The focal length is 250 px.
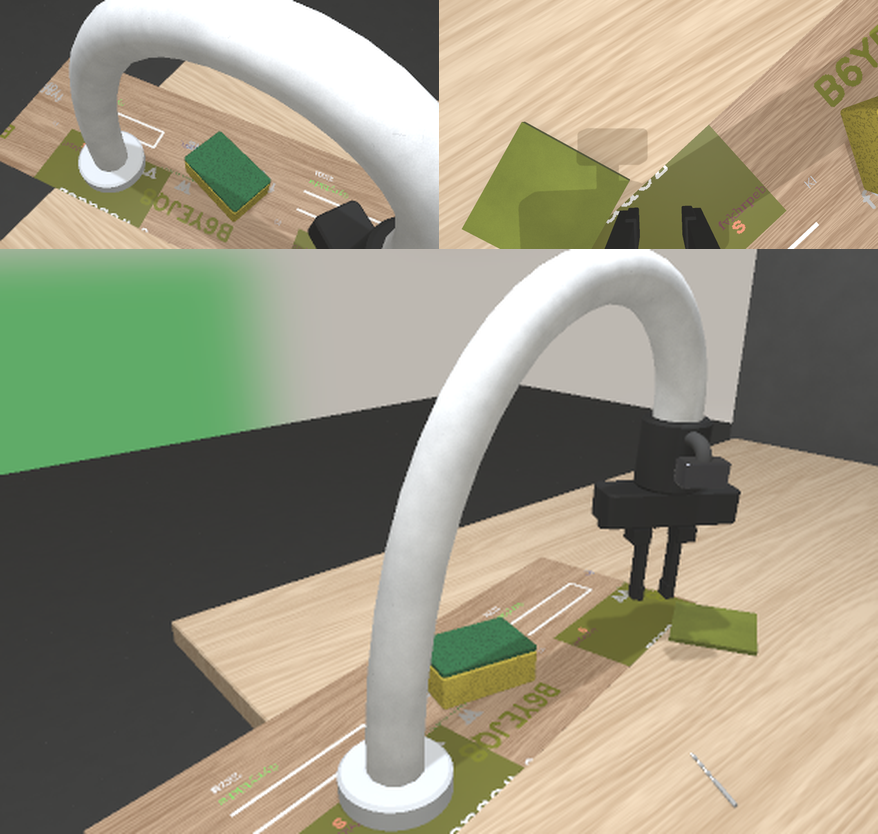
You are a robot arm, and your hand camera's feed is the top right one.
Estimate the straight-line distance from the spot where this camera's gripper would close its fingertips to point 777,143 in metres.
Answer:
0.110

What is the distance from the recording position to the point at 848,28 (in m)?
0.191

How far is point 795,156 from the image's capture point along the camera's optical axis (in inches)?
7.56

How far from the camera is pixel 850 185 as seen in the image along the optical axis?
0.195 metres

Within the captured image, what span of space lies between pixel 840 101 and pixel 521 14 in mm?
243

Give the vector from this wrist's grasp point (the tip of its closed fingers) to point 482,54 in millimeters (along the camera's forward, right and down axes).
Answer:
(41, -126, -102)

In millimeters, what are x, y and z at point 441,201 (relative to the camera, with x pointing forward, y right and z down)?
(182, -155, 55)

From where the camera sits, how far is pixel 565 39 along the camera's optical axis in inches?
7.18

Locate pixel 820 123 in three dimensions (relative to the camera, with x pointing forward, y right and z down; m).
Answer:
(0.192, 0.122, -0.001)

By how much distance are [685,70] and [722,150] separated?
6.6 centimetres

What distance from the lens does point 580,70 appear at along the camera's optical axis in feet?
0.602

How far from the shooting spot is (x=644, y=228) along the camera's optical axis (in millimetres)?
189

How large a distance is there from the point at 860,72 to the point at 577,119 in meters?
0.215

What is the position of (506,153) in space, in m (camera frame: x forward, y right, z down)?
(0.178, -0.106, 0.020)

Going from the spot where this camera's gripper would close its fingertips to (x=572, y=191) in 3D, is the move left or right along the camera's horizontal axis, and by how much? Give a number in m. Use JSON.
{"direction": "left", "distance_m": 0.062}

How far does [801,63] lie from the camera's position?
0.190 m

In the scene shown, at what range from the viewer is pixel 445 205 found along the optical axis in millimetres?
182

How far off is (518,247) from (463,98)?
0.370ft

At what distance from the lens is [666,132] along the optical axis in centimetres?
18.8

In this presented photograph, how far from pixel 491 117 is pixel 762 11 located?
0.692 feet

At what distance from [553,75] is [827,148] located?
21.1cm
